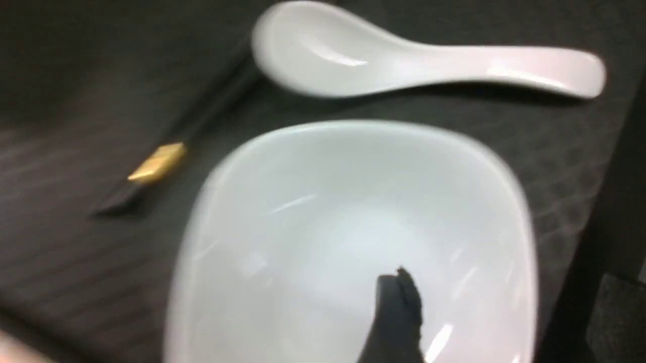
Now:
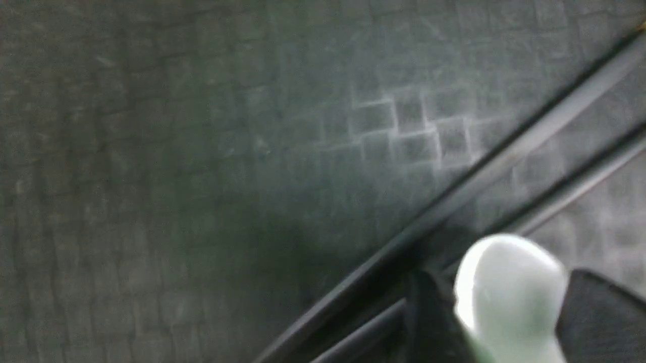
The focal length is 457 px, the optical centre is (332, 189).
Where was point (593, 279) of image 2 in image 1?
on the gripper
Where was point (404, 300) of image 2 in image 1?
on the gripper
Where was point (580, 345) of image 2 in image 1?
on the gripper
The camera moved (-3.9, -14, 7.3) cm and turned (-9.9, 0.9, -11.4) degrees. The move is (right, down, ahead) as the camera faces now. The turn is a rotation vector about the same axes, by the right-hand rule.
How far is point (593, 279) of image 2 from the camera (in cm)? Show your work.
In image 1: it moves with the camera, so can't triangulate
Depth by eye ≈ 10.3 cm
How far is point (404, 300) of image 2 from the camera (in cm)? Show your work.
In image 1: it moves with the camera, so can't triangulate
Depth by eye ≈ 12.2 cm
